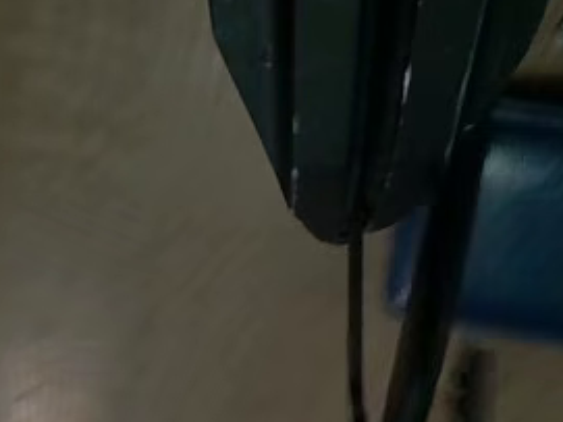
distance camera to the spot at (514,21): 0.08 m.
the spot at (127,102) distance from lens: 0.19 m.
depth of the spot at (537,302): 0.19 m.
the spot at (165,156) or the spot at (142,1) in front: The spot at (142,1).
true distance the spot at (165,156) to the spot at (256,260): 0.04 m.
